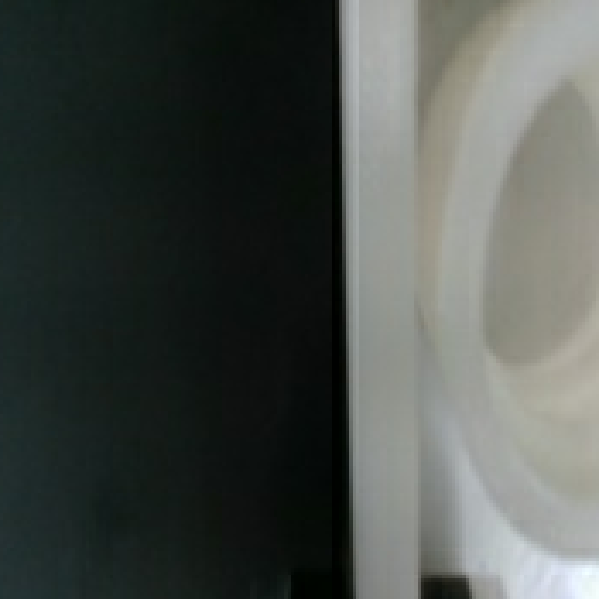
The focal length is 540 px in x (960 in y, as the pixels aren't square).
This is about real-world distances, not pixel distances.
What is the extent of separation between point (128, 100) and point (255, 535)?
42mm

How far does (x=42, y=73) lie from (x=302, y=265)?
0.132 ft

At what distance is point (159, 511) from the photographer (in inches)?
3.53

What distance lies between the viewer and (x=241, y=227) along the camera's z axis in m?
0.082

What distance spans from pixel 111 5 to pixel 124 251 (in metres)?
0.020

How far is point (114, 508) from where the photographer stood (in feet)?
0.295

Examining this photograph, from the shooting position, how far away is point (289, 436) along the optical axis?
8.6 cm

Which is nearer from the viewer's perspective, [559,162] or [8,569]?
[559,162]

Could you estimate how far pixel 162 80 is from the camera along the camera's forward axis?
0.262ft

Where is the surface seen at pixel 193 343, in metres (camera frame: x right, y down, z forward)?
(-0.016, 0.004, 0.085)

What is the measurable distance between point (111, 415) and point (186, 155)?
27 millimetres

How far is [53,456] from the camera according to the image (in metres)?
0.089

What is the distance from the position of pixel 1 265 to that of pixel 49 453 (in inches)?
0.71

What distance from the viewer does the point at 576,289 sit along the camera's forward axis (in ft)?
0.239

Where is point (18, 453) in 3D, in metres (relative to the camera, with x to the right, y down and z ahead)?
(-0.045, 0.014, 0.090)

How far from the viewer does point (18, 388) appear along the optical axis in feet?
0.289

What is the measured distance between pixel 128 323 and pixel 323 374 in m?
0.030

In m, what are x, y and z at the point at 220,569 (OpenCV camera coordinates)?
(-0.013, 0.025, 0.089)

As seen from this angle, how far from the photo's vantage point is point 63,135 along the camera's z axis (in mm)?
82
